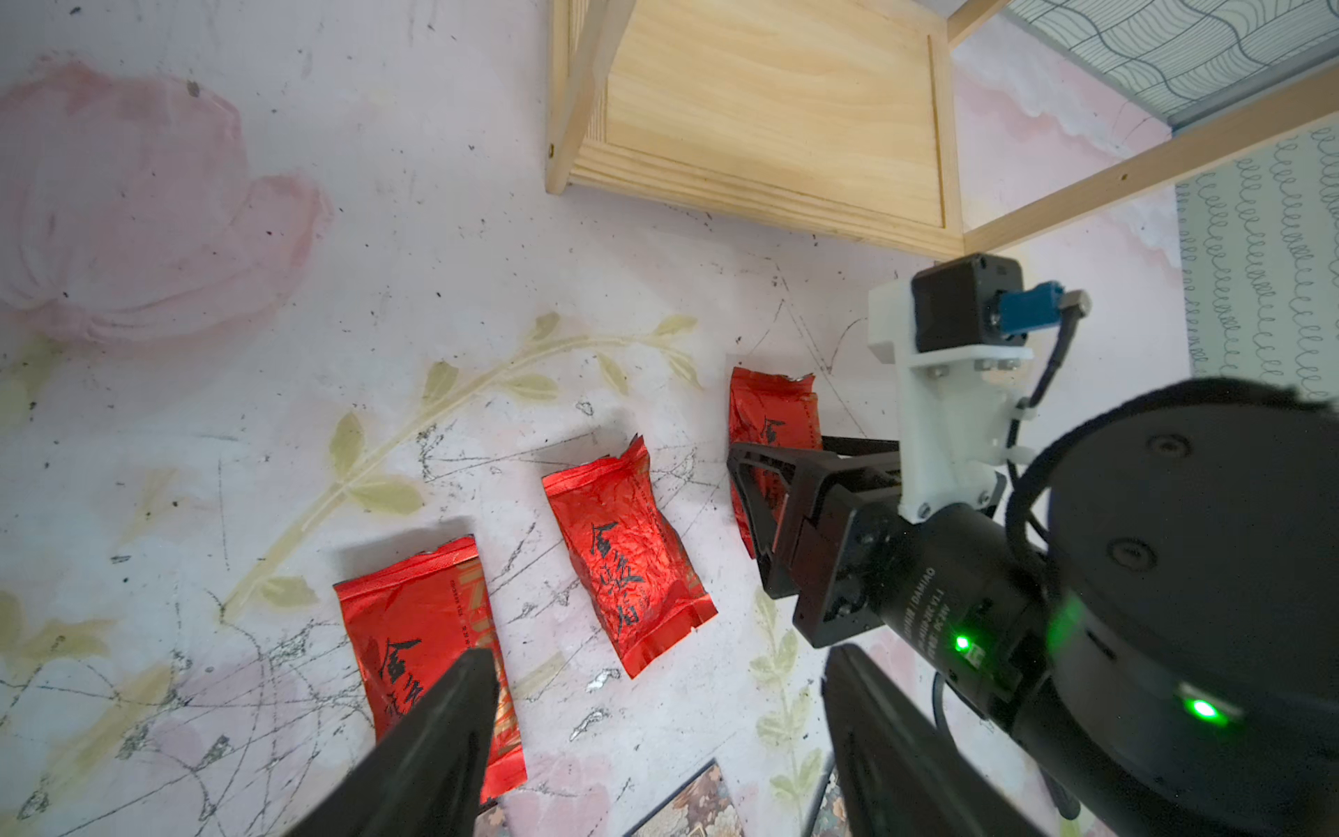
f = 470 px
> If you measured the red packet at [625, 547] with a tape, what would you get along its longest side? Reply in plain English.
Looks like 3.7in.
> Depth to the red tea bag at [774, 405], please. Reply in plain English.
Its depth is about 10.4in.
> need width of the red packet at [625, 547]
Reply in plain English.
Something like 2.0in.
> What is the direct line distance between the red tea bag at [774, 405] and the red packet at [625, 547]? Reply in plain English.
4.4in or so.
